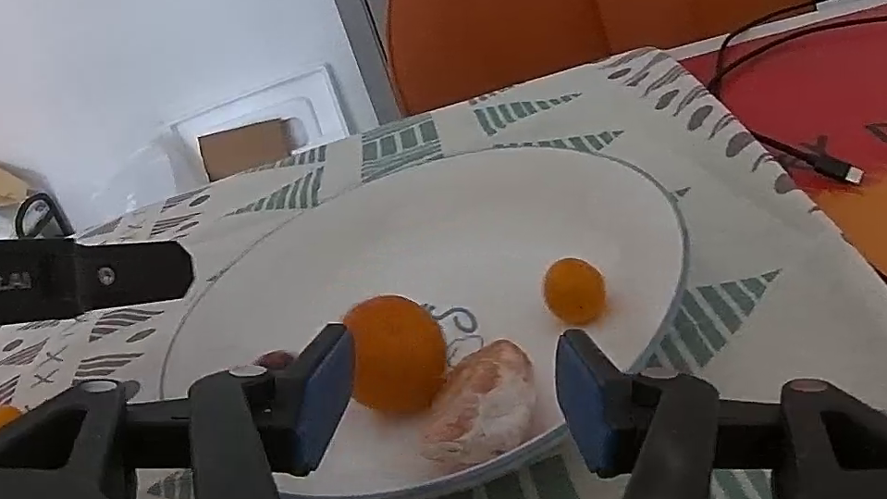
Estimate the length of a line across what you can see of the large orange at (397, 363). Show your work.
Physical size ≈ 4.3 cm
Edge pixels: (389, 295), (404, 414)
Apparent size = √((404 - 389)² + (414 - 295)²) = 120 px
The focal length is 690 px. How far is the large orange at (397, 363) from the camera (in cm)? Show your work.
Distance from the camera = focal length × physical size / apparent size = 690 × 4.3 / 120 = 24.7 cm
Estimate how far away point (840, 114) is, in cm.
34.9
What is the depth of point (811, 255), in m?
0.234
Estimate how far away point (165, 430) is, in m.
0.084
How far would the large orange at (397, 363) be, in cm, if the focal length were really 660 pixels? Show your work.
Distance from the camera = focal length × physical size / apparent size = 660 × 4.3 / 120 = 23.6 cm
